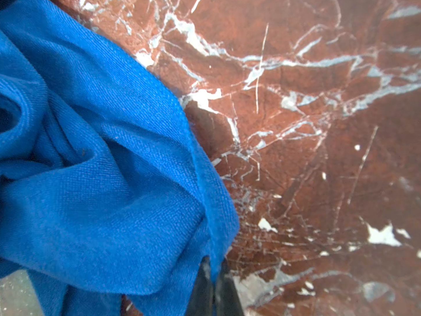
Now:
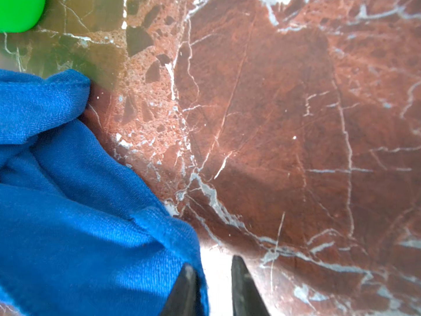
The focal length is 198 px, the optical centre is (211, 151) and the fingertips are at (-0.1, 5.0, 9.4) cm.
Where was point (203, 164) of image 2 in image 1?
[178, 0]
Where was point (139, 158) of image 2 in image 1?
[106, 16]
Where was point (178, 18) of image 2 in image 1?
out of view
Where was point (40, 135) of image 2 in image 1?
out of view
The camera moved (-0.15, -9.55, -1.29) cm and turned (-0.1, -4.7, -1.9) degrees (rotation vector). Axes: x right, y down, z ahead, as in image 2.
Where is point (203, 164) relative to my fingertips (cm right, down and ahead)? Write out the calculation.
Same point in image 1: (178, 0)
Lens distortion: small
Corrected for the turn = (178, 0) rotated by (0.1, 4.7, 1.9) degrees = (199, 0)
Disparity in y = 0 - 164 = -164 px
Pixels from centre = 0 - 151 = -151 px
Depth = (focal length * move down - pixels from centre * move ahead) / disparity = (198 * (-9.55) - (-151) * (-1.29)) / (-164) = (-1890.9 - 194.79) / (-164) = -2085.69 / (-164) = 12.7 cm
Right of the camera = (x - centre x) * depth / focal length = (203 - 211) * 12.7 / 198 = -0.5 cm
Down from the camera = (y - centre y) * depth / focal length = (164 - 151) * 12.7 / 198 = 0.8 cm
Offset = (right, down, depth) - fingertips = (-0.5, 0.8, 12.7) - (-0.1, 5.0, 9.4) = (-0.4, -4.2, 3.3) cm
Between the fingers? no
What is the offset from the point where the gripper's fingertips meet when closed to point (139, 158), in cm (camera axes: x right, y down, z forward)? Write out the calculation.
Same point in image 1: (106, 16)
Lens distortion: small
Corrected for the turn = (106, 16) rotated by (0.1, 4.7, 1.9) degrees = (130, 18)
Disparity in y = 18 - 158 = -140 px
Pixels from centre = 18 - 151 = -133 px
Depth = (focal length * move down - pixels from centre * move ahead) / disparity = (198 * (-9.55) - (-133) * (-1.29)) / (-140) = (-1890.9 - 171.57) / (-140) = -2062.47 / (-140) = 14.7 cm
Right of the camera = (x - centre x) * depth / focal length = (139 - 211) * 14.7 / 198 = -5.3 cm
Down from the camera = (y - centre y) * depth / focal length = (158 - 151) * 14.7 / 198 = 0.5 cm
Offset = (right, down, depth) - fingertips = (-5.3, 0.5, 14.7) - (-0.1, 5.0, 9.4) = (-5.2, -4.5, 5.3) cm
Between the fingers? no
